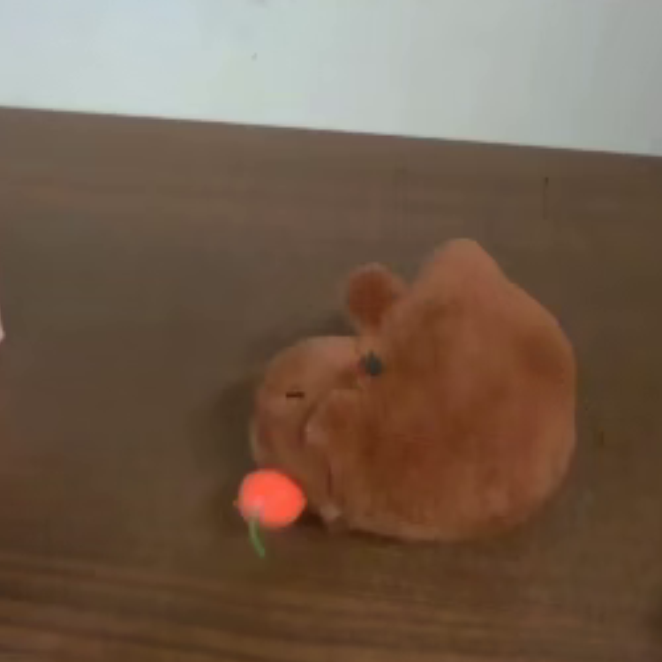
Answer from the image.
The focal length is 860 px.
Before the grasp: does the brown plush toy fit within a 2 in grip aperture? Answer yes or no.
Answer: no
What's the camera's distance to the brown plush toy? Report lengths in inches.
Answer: 10.9
